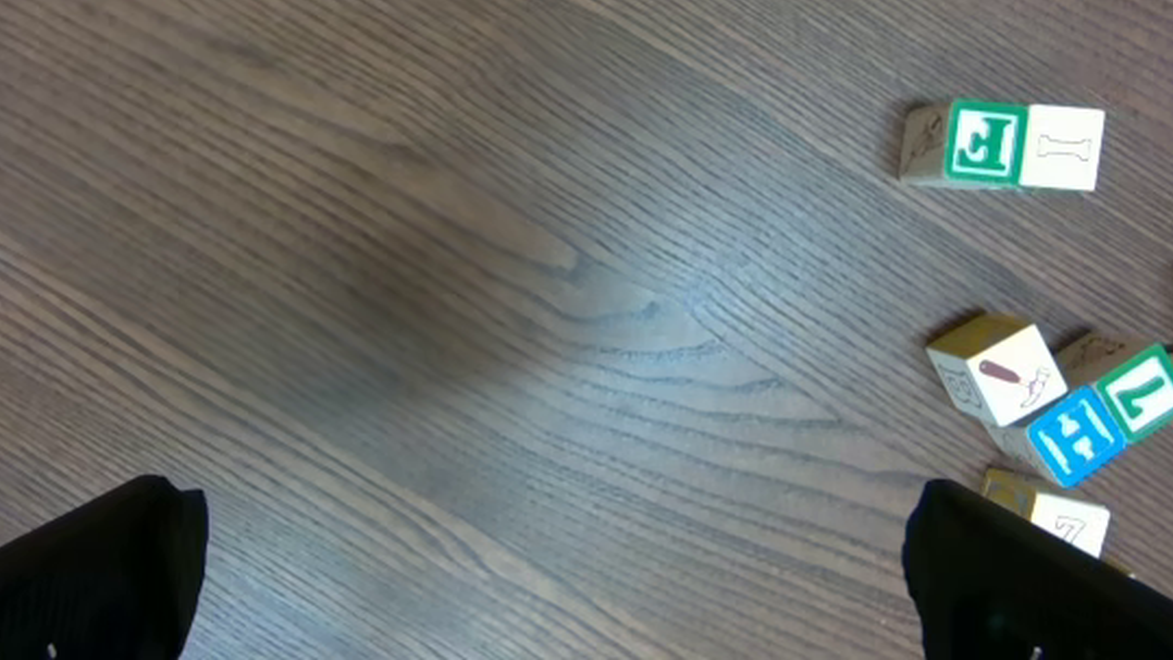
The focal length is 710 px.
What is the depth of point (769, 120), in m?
0.29
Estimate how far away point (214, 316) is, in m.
0.29
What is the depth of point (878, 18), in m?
0.29
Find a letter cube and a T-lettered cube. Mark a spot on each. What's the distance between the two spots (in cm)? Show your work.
Letter cube: pixel (978, 144), depth ≈ 26.3 cm
T-lettered cube: pixel (993, 358), depth ≈ 27.0 cm
Gap across the image ≈ 8.2 cm
Depth gap = 27.0 − 26.3 = 0.7 cm
Total distance = √(gap across the image² + depth gap²) = √(8.2² + 0.7²) = 8.2 cm
